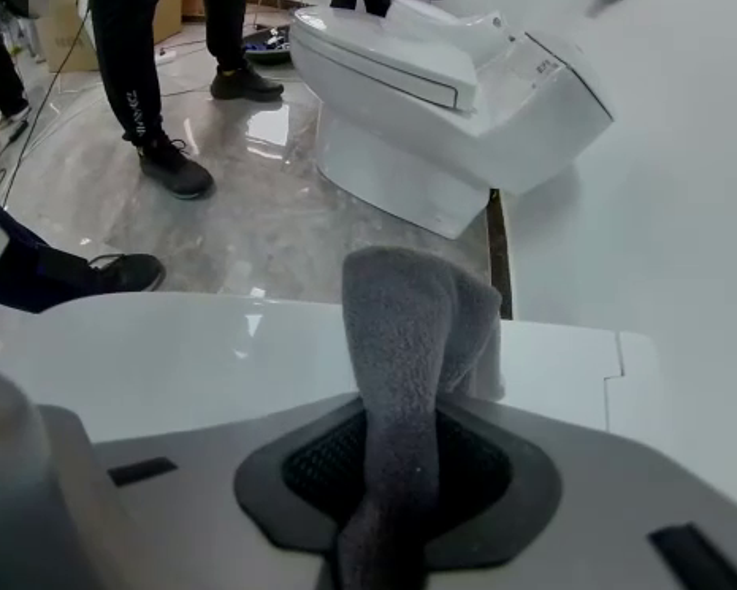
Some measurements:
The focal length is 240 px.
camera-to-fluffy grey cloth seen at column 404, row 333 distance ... 9.6 centimetres
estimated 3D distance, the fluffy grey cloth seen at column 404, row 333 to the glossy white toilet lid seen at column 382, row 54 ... 50.1 centimetres
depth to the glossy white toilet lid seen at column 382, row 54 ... 31.7 centimetres
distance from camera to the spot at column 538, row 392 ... 13.6 centimetres
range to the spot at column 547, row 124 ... 33.0 centimetres
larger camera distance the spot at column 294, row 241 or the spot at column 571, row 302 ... the spot at column 294, row 241
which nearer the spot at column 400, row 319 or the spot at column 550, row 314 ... the spot at column 400, row 319
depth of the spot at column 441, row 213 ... 72.4 centimetres
